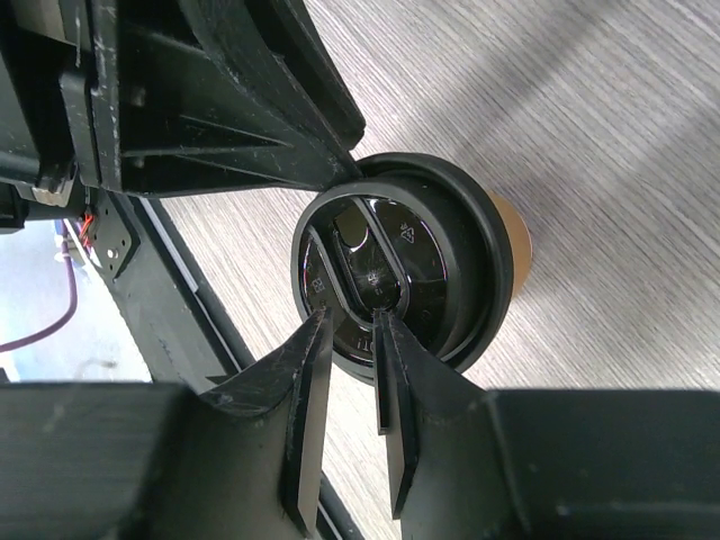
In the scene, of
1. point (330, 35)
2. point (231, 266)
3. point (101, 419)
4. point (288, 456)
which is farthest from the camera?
point (231, 266)

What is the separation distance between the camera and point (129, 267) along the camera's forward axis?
441mm

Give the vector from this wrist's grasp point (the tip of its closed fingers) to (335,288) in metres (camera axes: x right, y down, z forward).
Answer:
(-0.006, -0.011, 0.007)

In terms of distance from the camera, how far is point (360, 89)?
0.865 ft

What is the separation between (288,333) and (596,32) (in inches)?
10.24

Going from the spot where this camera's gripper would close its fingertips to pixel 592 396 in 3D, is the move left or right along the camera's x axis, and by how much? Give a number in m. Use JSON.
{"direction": "right", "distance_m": 0.021}

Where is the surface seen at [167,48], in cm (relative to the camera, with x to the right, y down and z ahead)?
(-4.3, -4.9, 9.6)

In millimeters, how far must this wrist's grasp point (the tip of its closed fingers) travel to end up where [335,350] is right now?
19

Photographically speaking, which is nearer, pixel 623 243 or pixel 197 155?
pixel 197 155

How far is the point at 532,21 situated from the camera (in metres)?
0.21

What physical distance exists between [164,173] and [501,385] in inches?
7.76

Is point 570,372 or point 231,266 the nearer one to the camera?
point 570,372

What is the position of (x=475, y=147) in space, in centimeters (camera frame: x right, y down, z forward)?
(5.9, -6.4, 23.0)

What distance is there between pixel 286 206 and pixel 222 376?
6.45 inches

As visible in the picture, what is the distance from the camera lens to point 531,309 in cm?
22.6

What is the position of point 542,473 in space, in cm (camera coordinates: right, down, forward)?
(1.3, 1.4, 3.0)

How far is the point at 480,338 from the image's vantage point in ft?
0.47

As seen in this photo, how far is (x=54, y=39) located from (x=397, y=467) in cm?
11.1

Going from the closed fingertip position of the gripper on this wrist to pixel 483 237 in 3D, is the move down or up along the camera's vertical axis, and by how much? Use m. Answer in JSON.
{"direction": "up", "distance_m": 0.028}

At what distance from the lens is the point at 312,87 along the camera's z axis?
14.3 centimetres

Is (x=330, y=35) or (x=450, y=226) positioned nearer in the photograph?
(x=450, y=226)

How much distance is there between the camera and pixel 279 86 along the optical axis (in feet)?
0.36

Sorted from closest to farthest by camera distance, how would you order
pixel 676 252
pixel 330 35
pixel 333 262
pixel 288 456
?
pixel 288 456 < pixel 333 262 < pixel 676 252 < pixel 330 35

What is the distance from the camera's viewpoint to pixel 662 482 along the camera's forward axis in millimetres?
30

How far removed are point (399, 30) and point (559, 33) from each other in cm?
8.6

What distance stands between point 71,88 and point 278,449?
0.275 ft

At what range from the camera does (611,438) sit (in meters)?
0.03
